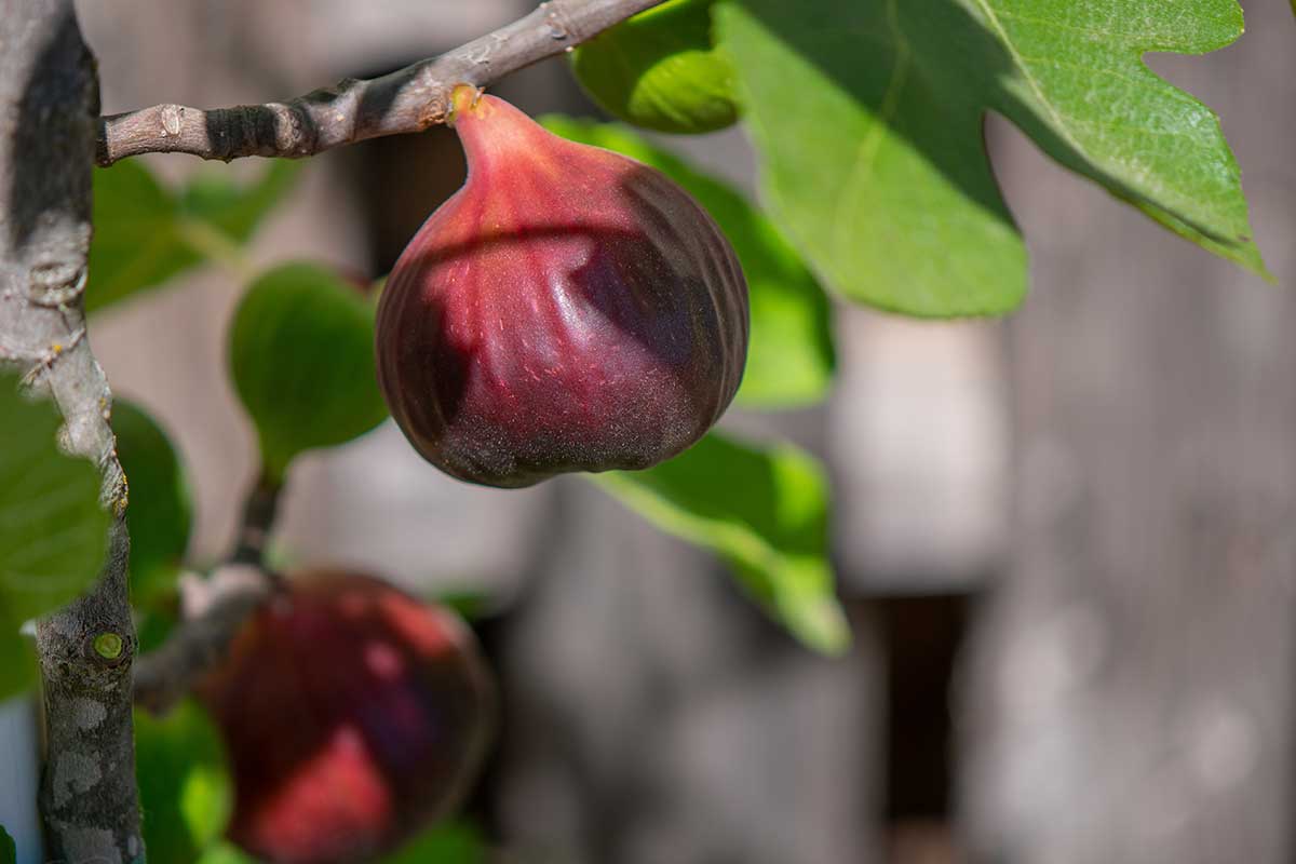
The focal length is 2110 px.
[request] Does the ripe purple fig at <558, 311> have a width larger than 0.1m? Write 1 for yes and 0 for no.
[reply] 0
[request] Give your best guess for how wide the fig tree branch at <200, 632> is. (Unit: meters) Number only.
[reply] 0.009
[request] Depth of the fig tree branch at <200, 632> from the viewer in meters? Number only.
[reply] 0.332
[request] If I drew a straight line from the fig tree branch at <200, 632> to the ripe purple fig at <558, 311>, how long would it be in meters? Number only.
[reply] 0.110
